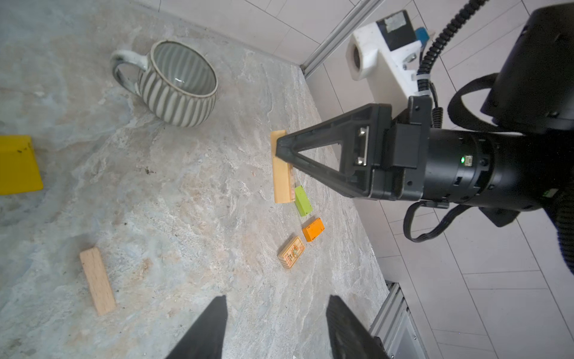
Measured left/right from the fingertips, the plain tan block at (90, 257) sits 7 inches to the left.
Measured left/right from the fingertips, the striped mug at (170, 69) sits 6 inches to the left.
The gripper's remaining advance to be level with the plain tan block at (90, 257) is 3 inches.
The gripper's remaining advance to be level with the striped mug at (170, 69) is 11 inches.
For the jaws to point directly at the striped mug at (170, 69), the camera frame direction is up.
